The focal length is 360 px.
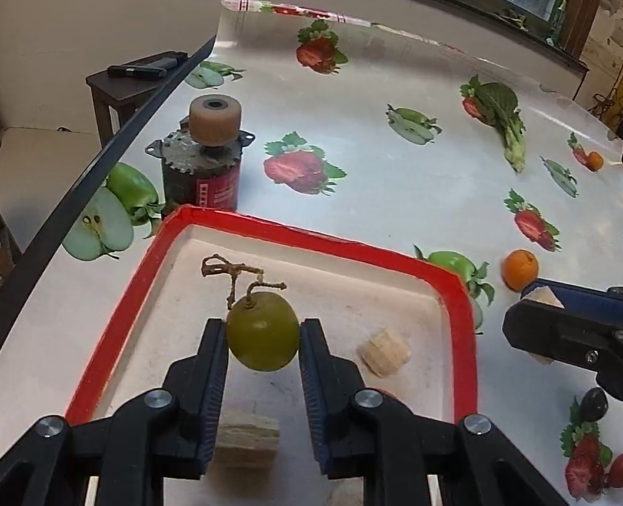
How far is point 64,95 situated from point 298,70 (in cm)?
148.4

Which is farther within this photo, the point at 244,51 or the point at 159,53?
the point at 159,53

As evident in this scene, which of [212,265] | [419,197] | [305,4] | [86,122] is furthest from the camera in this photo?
[86,122]

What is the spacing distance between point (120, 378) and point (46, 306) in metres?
0.063

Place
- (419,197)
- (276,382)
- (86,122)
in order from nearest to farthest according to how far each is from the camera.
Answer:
(276,382), (419,197), (86,122)

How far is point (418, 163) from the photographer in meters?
0.376

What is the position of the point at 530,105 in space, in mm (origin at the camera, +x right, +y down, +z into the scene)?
(399, -251, 521)

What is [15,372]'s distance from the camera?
141mm

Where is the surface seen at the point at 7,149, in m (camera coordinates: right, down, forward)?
(-1.518, -0.521, 1.300)

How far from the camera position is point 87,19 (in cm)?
102.9

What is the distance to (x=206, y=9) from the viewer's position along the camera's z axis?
3.479 feet

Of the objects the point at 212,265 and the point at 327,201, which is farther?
the point at 327,201

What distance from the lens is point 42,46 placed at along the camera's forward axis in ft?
3.536

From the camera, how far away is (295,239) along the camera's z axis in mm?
239

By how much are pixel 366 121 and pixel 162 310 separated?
32.2 cm

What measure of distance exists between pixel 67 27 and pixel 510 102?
1598mm

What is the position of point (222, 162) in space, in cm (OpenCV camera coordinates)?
(-5.8, -6.0, 23.1)

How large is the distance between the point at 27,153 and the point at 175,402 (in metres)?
1.876

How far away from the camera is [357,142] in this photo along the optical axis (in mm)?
377

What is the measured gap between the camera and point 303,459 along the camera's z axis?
0.561 ft

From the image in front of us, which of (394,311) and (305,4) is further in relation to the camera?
(305,4)

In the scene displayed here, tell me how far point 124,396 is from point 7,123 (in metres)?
2.116

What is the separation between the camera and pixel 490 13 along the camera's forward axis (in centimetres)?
98.7
